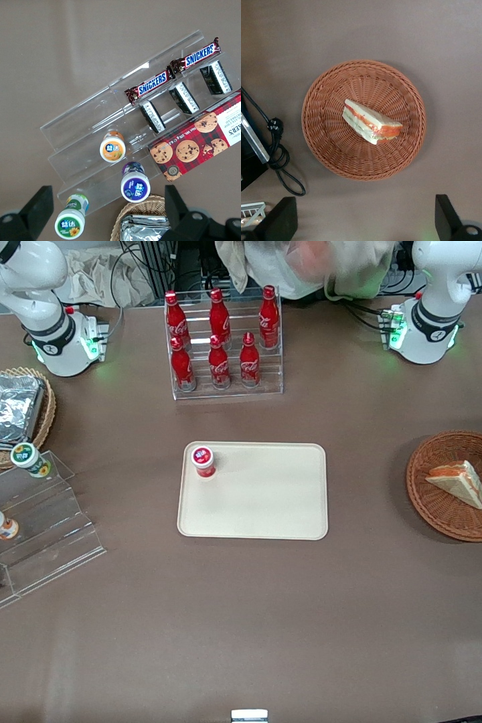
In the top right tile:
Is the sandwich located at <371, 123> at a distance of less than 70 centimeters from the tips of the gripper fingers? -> yes
